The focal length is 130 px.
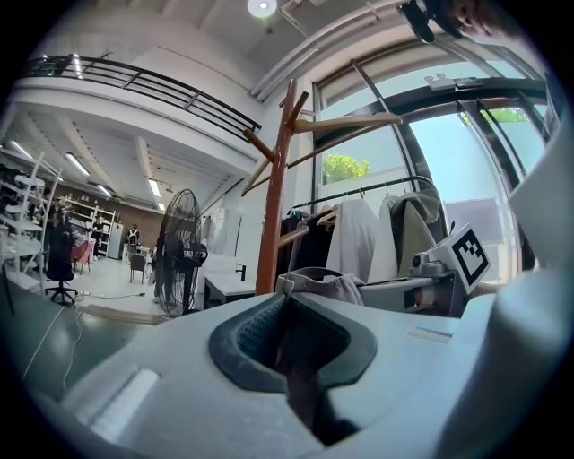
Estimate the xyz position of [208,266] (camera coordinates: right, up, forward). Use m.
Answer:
(-0.954, -0.477, 1.486)

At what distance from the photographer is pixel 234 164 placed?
6.131ft

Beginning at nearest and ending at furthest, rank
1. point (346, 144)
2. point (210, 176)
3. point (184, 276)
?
point (184, 276) < point (346, 144) < point (210, 176)

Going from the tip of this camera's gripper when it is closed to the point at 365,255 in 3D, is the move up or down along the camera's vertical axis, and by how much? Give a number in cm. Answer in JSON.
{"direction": "down", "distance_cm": 7.6}

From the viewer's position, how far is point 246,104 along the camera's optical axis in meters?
2.290

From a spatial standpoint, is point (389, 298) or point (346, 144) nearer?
point (389, 298)

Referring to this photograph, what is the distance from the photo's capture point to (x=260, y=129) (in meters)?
2.429

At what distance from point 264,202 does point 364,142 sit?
1.274 meters

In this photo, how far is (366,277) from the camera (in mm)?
515

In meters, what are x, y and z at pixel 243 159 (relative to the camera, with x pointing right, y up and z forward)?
(-0.688, 1.097, 1.969)

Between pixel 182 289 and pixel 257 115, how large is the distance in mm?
3442

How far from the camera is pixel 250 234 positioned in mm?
1629

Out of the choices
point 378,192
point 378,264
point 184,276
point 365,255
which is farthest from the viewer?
point 378,192

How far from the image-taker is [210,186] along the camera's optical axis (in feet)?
9.986

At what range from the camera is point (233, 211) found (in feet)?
6.275

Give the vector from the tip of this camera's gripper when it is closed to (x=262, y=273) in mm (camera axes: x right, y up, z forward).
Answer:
(-47, -22, 101)

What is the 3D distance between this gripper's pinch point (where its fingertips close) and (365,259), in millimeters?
571

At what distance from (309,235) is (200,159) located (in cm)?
200.1

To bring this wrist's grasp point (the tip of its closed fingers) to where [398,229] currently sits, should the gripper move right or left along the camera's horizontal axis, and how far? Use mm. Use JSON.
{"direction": "right", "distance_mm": 395}

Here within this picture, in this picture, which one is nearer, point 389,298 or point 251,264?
point 389,298

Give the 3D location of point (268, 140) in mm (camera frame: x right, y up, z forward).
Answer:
(-294, 1427, 1969)

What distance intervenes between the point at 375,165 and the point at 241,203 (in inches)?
73.42

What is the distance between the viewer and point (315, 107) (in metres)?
1.700

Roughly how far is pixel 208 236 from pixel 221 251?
0.307m

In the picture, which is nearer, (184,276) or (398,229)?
(398,229)

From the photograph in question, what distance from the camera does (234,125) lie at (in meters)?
2.063

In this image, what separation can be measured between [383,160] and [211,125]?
87.40 inches
